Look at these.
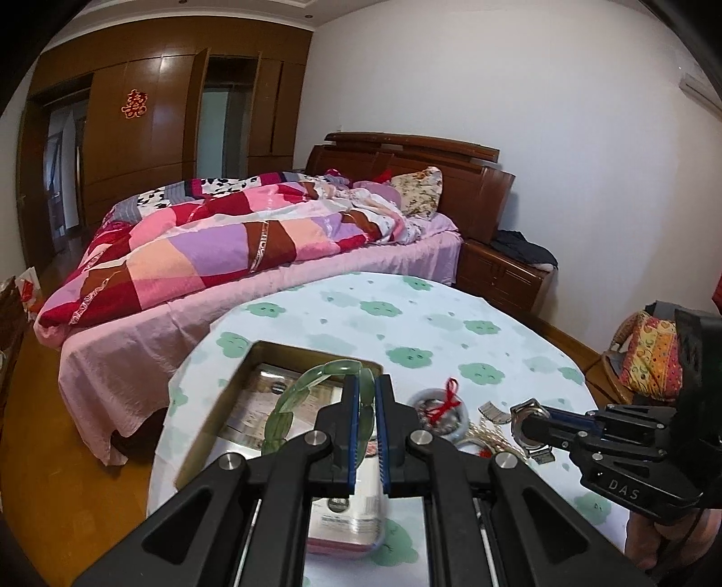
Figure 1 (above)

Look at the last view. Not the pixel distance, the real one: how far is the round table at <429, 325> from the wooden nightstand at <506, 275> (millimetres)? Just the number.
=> 1175
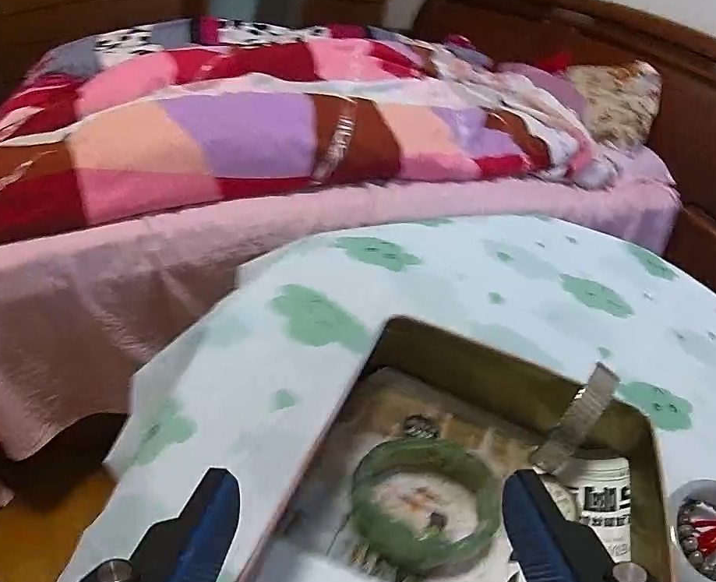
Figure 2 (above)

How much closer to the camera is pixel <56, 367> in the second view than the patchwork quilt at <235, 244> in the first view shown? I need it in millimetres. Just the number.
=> 172
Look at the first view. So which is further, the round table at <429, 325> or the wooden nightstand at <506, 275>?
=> wooden nightstand
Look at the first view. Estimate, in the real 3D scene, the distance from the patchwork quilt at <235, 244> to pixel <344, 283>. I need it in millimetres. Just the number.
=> 480
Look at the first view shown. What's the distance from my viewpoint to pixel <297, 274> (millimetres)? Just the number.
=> 920
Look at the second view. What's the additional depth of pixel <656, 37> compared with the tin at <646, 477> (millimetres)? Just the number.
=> 1209
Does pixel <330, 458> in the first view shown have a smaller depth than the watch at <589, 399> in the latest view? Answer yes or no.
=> Yes
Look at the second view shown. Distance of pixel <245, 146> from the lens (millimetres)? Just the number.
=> 727
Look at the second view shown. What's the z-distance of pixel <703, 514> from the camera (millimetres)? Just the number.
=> 196
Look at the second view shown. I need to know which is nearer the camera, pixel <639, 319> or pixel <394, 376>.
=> pixel <394, 376>
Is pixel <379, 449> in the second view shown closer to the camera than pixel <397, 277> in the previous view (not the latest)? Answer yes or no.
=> Yes
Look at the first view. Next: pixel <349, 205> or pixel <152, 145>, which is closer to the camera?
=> pixel <349, 205>
